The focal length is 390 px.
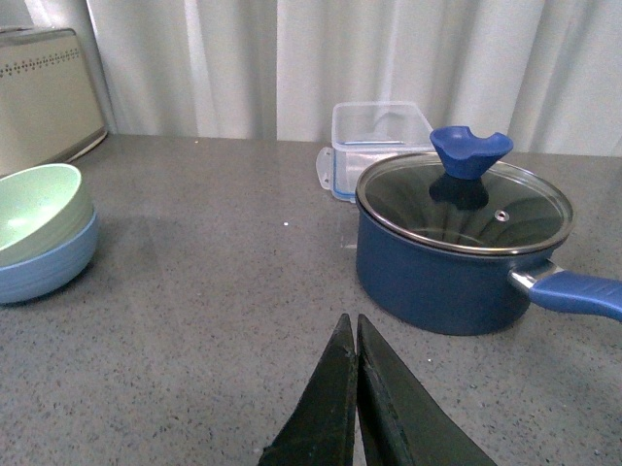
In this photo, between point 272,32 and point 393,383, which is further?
point 272,32

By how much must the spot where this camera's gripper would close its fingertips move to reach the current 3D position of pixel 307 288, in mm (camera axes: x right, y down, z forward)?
(-11, 25, 257)

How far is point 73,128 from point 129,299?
0.421 meters

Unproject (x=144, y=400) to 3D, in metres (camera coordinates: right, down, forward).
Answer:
(-0.113, 0.110, 0.260)

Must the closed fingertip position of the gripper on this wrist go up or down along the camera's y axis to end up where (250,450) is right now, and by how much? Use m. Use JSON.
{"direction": "down", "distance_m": 0.106}

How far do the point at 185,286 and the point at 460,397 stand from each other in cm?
24.7

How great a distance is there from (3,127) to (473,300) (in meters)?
0.595

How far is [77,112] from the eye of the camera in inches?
24.61

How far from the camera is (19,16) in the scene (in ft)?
2.113

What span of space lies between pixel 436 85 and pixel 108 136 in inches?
23.48

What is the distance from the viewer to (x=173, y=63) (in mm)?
663

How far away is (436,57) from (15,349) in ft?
2.073

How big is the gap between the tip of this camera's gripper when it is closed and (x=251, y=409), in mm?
186

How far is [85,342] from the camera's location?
30.2cm

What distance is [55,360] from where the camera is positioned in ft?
0.946

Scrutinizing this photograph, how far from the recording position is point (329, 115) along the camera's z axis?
67.4 cm

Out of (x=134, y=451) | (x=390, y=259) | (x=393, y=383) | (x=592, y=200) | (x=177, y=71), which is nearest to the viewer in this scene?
(x=393, y=383)

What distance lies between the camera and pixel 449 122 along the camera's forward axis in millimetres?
653

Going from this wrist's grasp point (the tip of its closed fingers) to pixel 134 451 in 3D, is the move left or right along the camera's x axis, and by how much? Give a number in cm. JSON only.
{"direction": "left", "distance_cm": 11.4}

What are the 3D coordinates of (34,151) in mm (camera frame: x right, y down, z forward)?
(-394, -122, 545)

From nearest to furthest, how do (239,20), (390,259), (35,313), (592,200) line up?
(390,259) → (35,313) → (592,200) → (239,20)

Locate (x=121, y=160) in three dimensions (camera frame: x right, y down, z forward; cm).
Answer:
(-30.8, -12.5, 62.5)

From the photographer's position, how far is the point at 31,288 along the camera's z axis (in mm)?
318

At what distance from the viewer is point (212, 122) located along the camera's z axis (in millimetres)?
704

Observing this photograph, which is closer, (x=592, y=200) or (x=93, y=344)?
(x=93, y=344)

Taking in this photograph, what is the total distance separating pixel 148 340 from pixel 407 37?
0.540 metres

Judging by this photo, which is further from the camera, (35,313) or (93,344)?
(35,313)
